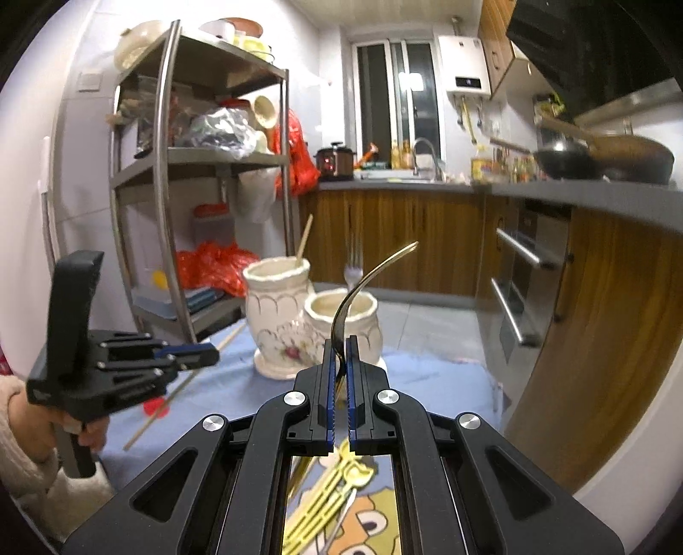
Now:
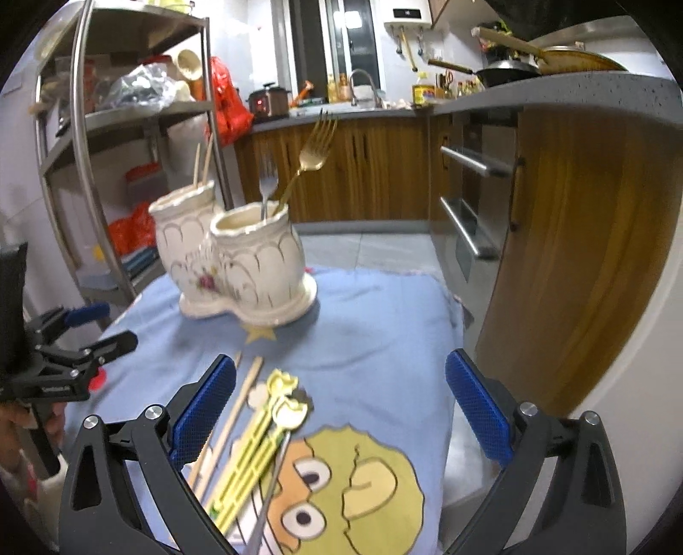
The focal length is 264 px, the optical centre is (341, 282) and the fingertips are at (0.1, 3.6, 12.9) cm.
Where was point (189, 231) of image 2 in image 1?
[284, 306]
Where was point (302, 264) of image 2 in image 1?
[381, 349]
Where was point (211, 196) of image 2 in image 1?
[305, 277]
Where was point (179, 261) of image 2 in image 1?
[269, 329]
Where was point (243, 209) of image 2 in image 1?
[331, 291]
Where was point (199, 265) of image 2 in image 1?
[289, 337]
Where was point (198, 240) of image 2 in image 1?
[292, 316]
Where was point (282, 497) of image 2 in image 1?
[343, 538]
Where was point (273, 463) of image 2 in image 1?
[339, 512]
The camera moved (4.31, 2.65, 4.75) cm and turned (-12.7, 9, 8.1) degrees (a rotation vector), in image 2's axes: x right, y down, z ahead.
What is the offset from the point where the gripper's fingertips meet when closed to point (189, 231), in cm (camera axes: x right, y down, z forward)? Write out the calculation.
In image 1: (284, 306)
Lens distortion: too large to triangulate
Depth by eye ≈ 22.6 cm
Right of the camera ≈ -15.1 cm
Down from the camera ≈ -5.1 cm
Offset = (right, down, depth) - fingertips = (-15.1, -5.1, 22.6) - (0.1, 3.6, 12.9) = (-15.2, -8.7, 9.7) cm
Is that point where the fingertips would close? no
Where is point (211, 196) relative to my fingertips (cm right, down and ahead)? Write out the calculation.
In image 1: (305, 277)
Lens distortion: too large to triangulate
Depth by eye ≈ 24.0 cm
Right of the camera ≈ -13.7 cm
Down from the camera ≈ -9.0 cm
Offset = (right, down, depth) - fingertips = (-13.7, -9.0, 24.0) - (0.1, 3.6, 12.9) = (-13.8, -12.6, 11.1) cm
Is that point where the fingertips would close? no
